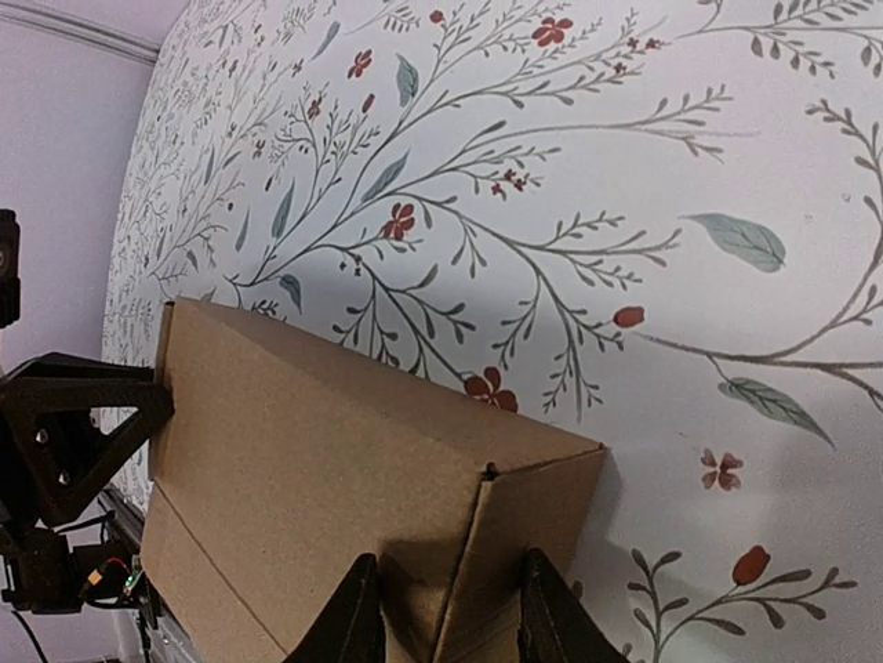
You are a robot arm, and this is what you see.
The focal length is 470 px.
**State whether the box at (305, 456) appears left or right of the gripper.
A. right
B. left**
B. left

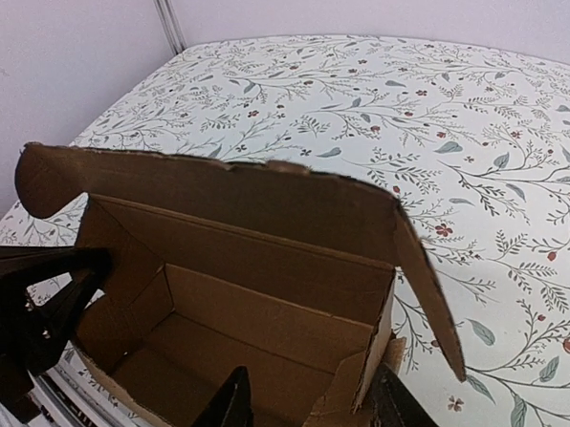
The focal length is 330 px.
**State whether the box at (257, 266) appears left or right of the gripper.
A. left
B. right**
A. left

